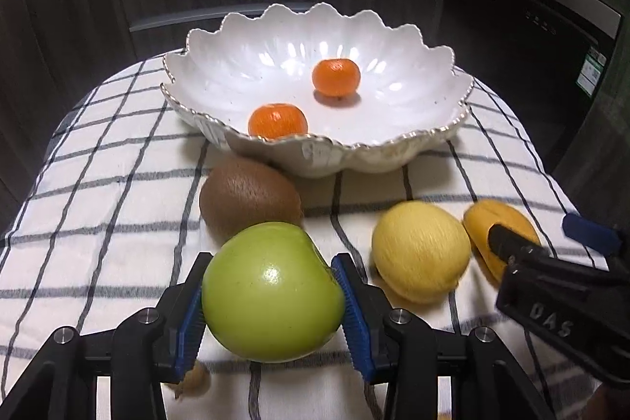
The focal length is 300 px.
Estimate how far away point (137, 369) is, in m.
0.052
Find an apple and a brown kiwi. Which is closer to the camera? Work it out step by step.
Apple: pixel (272, 299), depth ≈ 7.8 cm
Brown kiwi: pixel (243, 192), depth ≈ 16.7 cm
Compare the depths: 7.8 < 16.7
Closer to the camera: apple
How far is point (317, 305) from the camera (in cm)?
7.9
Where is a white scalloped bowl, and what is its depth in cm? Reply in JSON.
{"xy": [407, 107], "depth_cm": 27.5}
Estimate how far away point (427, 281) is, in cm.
13.1
